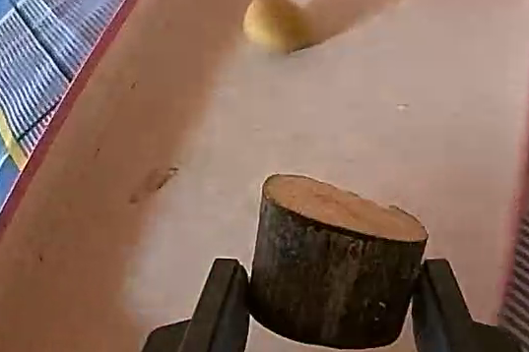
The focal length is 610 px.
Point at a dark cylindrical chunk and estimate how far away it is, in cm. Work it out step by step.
Pixel: (338, 264)
Edge pixels: (255, 246), (413, 290)
Size in the image = √((413 - 255)² + (290 - 246)²) = 164 px
Physical size ≈ 3.1 cm
Depth = focal length × physical size / size in the image = 610 × 3.1 / 164 = 11.5 cm
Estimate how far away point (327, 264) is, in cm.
10.5
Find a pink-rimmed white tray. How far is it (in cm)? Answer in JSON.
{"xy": [422, 56], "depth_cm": 24.0}
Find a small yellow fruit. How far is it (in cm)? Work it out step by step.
Pixel: (276, 22)
Edge pixels: (246, 8), (311, 41)
Size in the image = √((311 - 246)² + (41 - 8)²) = 73 px
Physical size ≈ 3.1 cm
Depth = focal length × physical size / size in the image = 610 × 3.1 / 73 = 25.9 cm
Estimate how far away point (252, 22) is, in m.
0.26
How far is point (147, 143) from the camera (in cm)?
25.8
